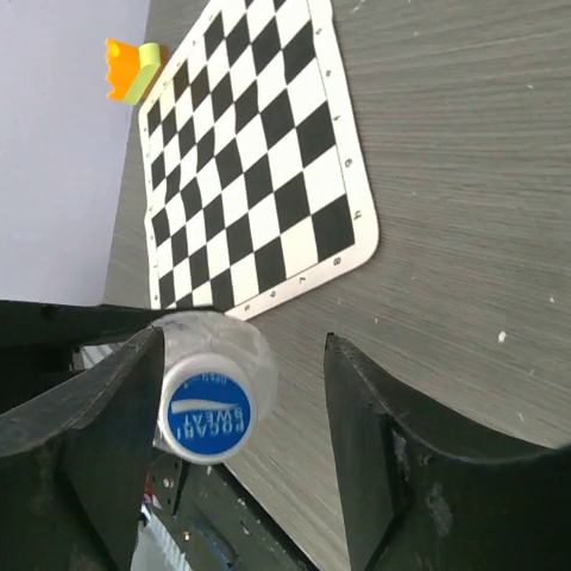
fingertips → the white cap at [208, 403] ... 2.0 cm
